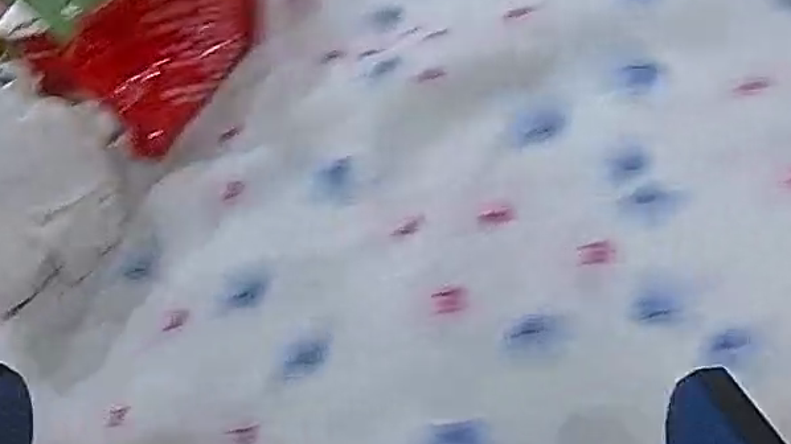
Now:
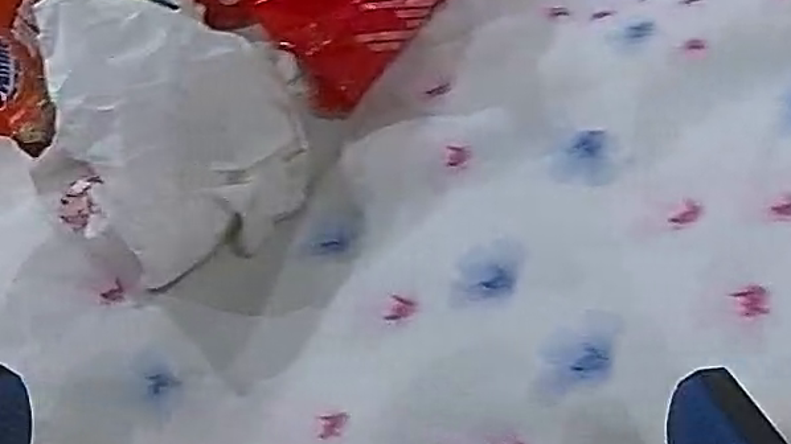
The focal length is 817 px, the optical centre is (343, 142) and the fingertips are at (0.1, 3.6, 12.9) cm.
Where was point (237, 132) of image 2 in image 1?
[49, 182]
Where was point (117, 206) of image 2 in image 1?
out of view
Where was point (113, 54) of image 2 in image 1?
out of view
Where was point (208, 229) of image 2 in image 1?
[30, 264]
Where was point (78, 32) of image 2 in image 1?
out of view
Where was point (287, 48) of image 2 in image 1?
[108, 105]
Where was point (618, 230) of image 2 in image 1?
[352, 244]
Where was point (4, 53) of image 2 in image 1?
out of view
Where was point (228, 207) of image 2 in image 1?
[43, 245]
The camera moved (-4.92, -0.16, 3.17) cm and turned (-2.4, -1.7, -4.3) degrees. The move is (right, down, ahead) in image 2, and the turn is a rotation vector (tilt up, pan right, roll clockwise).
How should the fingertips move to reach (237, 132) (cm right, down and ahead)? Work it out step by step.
Match in image 1: (49, 182)
Lens distortion: too large to triangulate
Depth ~ 17.9 cm
Right of the camera = (x - centre x) * depth / focal length = (237 - 343) * 17.9 / 817 = -2.3 cm
Down from the camera = (y - centre y) * depth / focal length = (132 - 142) * 17.9 / 817 = -0.2 cm
Offset = (right, down, depth) - fingertips = (-2.3, -0.2, 17.9) - (0.1, 3.6, 12.9) = (-2.4, -3.8, 5.0) cm
If I closed now, would that point be between the fingertips? no
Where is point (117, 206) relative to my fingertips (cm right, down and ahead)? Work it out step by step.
Match in image 1: out of view, so can't triangulate
Depth ~ 16.7 cm
Right of the camera ~ -4.8 cm
Down from the camera ~ 1.4 cm
Offset = (right, down, depth) - fingertips = (-4.8, 1.4, 16.7) - (0.1, 3.6, 12.9) = (-4.9, -2.2, 3.8) cm
If I closed now, would that point be between the fingertips? no
